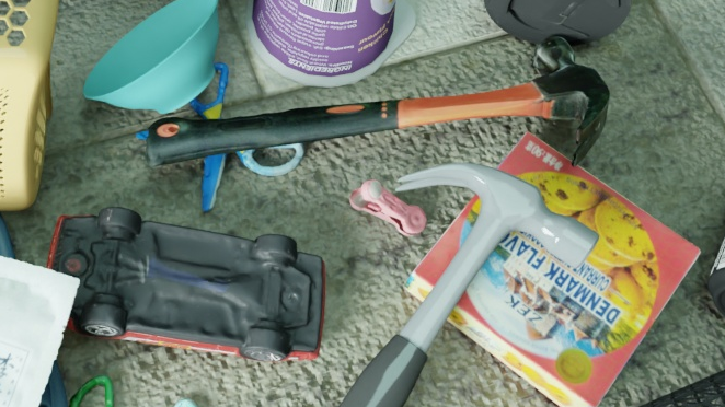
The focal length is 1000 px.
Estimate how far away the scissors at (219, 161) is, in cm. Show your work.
Edge pixels: (214, 65), (300, 162)
Actual size parallel to the image plane: about 9.6 cm
Size in the image = sqrt((300 - 214)^2 + (162 - 65)^2) = 130 px
Distance = focal length * actual size / size in the image = 1000 * 9.6 / 130 = 73.8 cm
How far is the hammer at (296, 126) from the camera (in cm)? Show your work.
Edge pixels: (149, 126), (605, 123)
Actual size parallel to the image plane: about 32.7 cm
Size in the image = sqrt((605 - 149)^2 + (126 - 123)^2) = 456 px
Distance = focal length * actual size / size in the image = 1000 * 32.7 / 456 = 71.7 cm
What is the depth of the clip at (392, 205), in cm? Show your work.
Edge pixels: (354, 189), (425, 227)
Actual size parallel to the image plane: about 5.8 cm
Size in the image = sqrt((425 - 354)^2 + (227 - 189)^2) = 81 px
Distance = focal length * actual size / size in the image = 1000 * 5.8 / 81 = 71.6 cm
